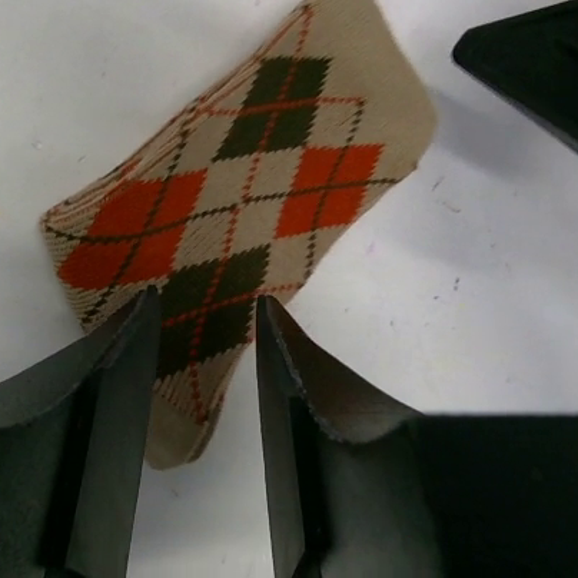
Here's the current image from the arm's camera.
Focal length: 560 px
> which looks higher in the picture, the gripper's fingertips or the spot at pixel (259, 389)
The gripper's fingertips.
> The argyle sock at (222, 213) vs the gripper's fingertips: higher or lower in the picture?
Higher.
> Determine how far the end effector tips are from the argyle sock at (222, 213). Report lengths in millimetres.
About 50 mm.
